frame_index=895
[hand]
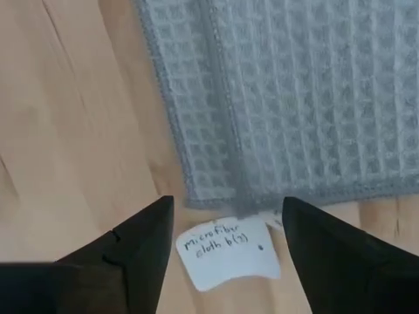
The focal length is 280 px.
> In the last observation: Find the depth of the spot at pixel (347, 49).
It's roughly 108 mm from the lens.
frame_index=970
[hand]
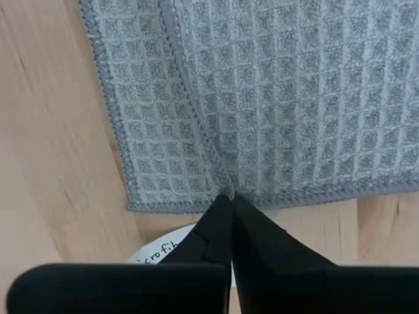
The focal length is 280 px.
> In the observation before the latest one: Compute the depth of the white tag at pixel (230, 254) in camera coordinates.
It's 151 mm away.
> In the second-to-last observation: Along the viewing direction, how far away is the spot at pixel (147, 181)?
Around 149 mm.
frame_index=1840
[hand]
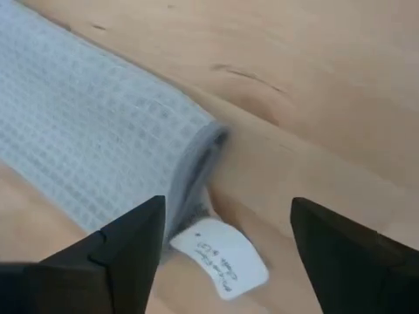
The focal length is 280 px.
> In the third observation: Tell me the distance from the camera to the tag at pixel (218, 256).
Depth: 158 mm.
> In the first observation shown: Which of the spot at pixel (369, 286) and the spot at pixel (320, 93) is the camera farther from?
The spot at pixel (320, 93) is the farther one.
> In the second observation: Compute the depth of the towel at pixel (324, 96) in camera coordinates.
The camera is 97 mm from the towel at pixel (324, 96).
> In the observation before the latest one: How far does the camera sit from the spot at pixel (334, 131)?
Approximately 101 mm.
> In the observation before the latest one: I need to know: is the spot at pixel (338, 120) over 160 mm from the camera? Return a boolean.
False
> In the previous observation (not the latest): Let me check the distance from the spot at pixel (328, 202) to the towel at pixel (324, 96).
It comes to 42 mm.
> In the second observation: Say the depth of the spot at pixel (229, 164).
About 112 mm from the camera.
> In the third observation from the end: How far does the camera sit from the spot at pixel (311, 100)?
117 mm from the camera.
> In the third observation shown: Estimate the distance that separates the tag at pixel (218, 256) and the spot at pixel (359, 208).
I get 77 mm.
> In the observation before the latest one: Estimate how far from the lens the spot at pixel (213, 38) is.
Close to 96 mm.
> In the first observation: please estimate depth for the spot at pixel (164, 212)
It's 88 mm away.
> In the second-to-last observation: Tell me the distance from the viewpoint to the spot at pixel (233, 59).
98 mm from the camera.
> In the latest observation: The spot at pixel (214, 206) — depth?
The spot at pixel (214, 206) sits about 154 mm away.
